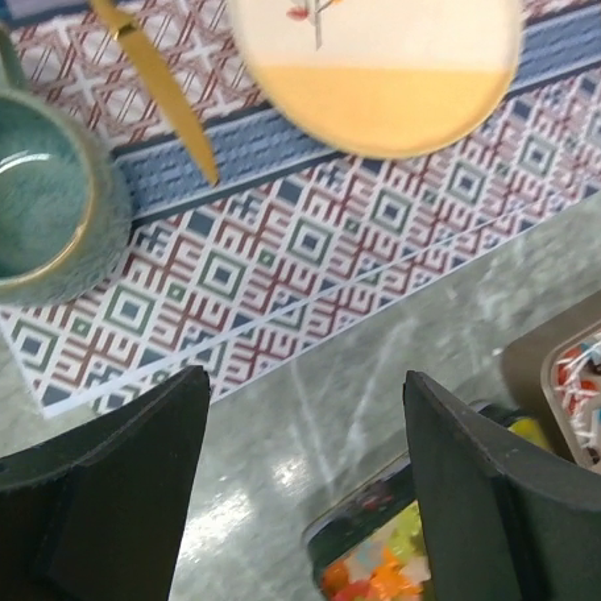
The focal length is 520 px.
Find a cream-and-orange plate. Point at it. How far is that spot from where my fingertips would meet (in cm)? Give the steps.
Where the fingertips would meet: pixel (305, 381), depth ~ 14.9 cm
Cream-and-orange plate: pixel (382, 78), depth ~ 34.8 cm
Forward = object depth - fingertip depth = 34.8 - 14.9 = 19.9 cm
Right of the fingertips ~ 4.4 cm
Down from the fingertips ~ -18.1 cm
Distance = sqrt(forward**2 + right**2 + down**2) = sqrt(19.9**2 + 4.4**2 + (-18.1)**2) = 27.3 cm
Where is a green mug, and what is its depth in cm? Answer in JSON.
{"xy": [19, 218], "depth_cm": 30.1}
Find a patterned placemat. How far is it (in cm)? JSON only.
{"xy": [315, 237], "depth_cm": 34.6}
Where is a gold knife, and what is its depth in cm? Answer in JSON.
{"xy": [153, 71], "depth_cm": 32.1}
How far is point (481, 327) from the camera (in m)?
0.376
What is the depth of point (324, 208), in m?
0.346
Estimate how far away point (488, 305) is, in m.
0.376
